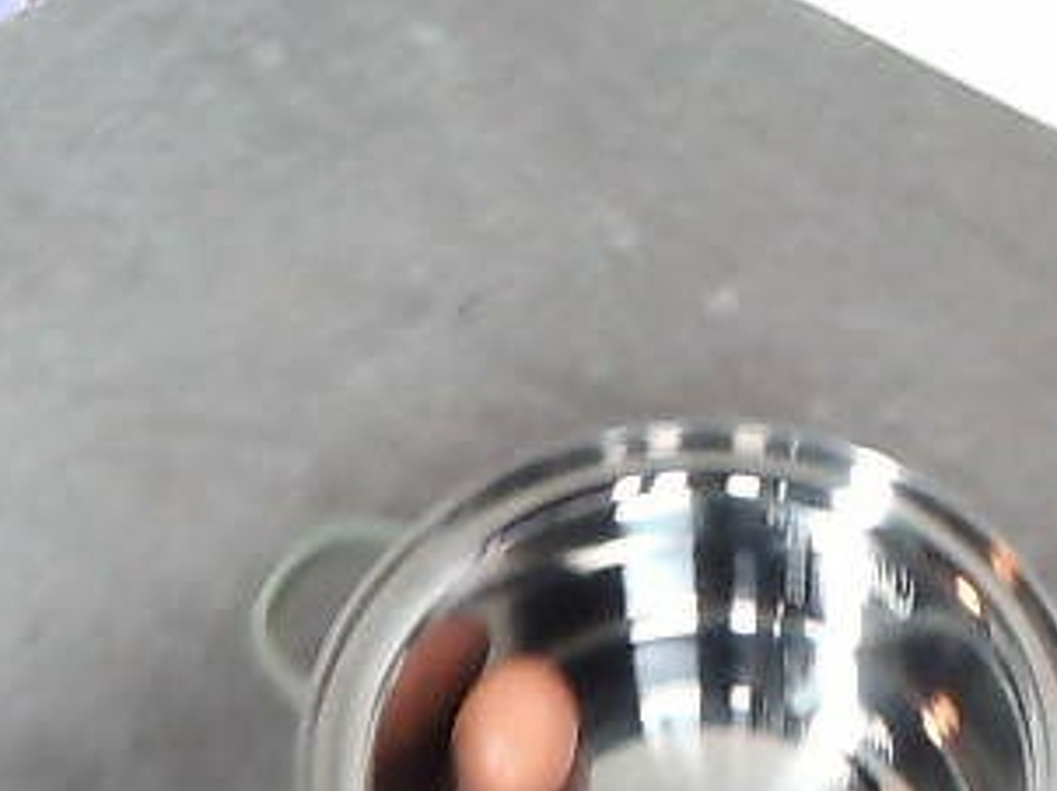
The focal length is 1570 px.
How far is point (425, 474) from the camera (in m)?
0.678
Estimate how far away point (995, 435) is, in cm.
68.9
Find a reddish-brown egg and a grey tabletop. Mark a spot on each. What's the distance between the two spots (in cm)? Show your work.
Reddish-brown egg: at (519, 736), depth: about 51.4 cm
Grey tabletop: at (15, 393), depth: about 70.2 cm
Offset across the image: about 28.5 cm
Depth offset = 70.2 - 51.4 = 18.8 cm
Straight-line distance = sqrt(offset across the image^2 + depth offset^2) = sqrt(28.5^2 + 18.8^2) = 34.1 cm
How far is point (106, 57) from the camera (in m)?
0.821
